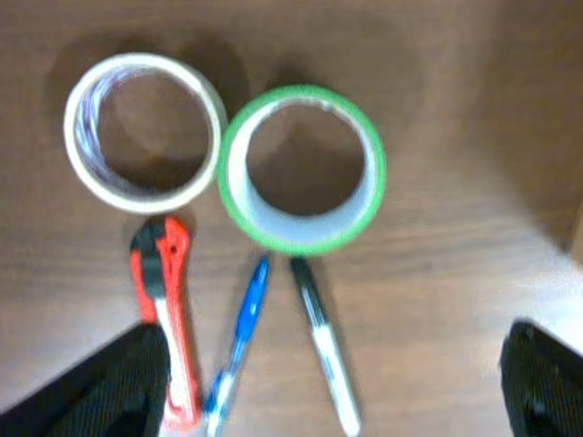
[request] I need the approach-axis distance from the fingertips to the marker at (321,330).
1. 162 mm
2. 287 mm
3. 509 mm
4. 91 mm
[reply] 1. 162 mm
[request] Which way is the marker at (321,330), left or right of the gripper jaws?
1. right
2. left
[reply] 2. left
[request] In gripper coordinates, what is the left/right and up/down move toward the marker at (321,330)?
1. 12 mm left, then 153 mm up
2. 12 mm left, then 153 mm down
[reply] 2. 12 mm left, then 153 mm down
